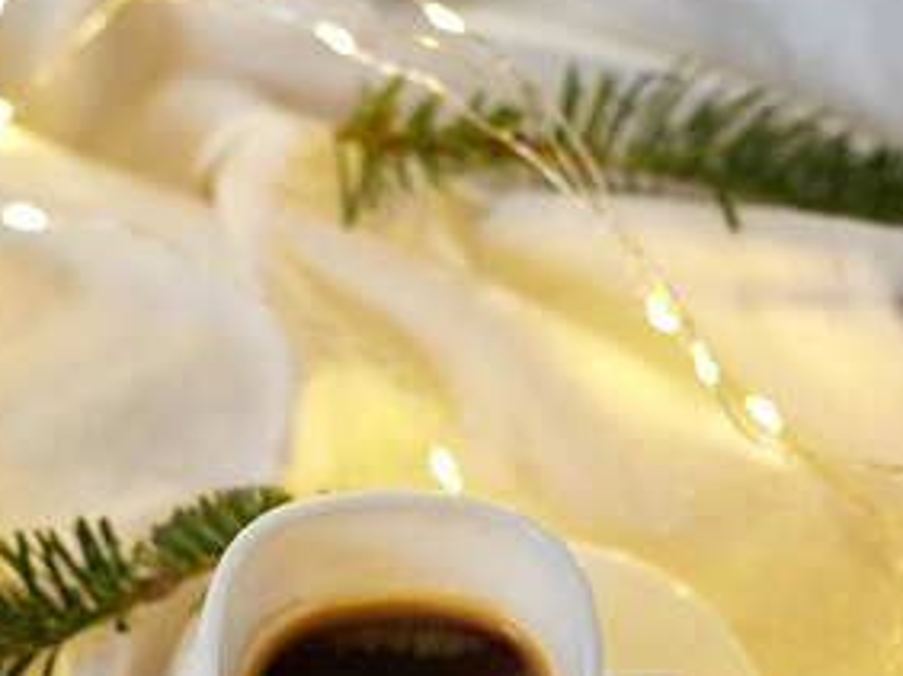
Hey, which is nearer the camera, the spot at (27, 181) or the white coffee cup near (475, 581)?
The white coffee cup near (475, 581)
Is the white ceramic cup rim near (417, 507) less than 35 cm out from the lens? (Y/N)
N
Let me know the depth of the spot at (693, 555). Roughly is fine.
About 79 cm
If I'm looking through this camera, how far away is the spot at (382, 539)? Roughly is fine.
About 71 cm
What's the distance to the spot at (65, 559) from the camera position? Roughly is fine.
About 75 cm
